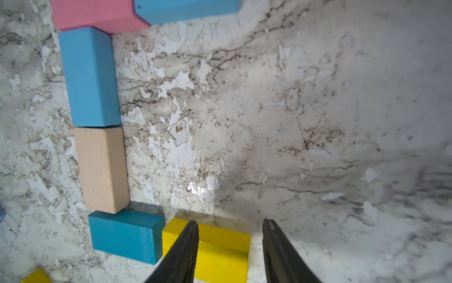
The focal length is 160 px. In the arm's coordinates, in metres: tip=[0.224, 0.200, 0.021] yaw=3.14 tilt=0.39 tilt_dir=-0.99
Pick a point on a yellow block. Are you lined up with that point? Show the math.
Yellow block: at (220, 255)
Going straight down, the gripper lands at: (233, 214)
Error right in the picture ≈ -0.005 m
Error up in the picture ≈ -0.016 m
Picture right, in the arm's axes = (cos(yaw), sin(yaw)) = (cos(3.14), sin(3.14)) = (-1.000, 0.002)
Picture up, in the arm's axes = (-sin(yaw), cos(yaw)) = (-0.002, -1.000)
Move = error right × picture right + error up × picture up = -0.005 × (-1.000, 0.002) + (-0.016) × (-0.002, -1.000) = (0.005, 0.016) m
Target = tip + move = (0.224, 0.200) + (0.005, 0.016) = (0.229, 0.216) m
Length of the move = √(0.005² + 0.016²) = 0.017 m
Lined up (within 0.02 m)? 0.017 < 0.02, so yes
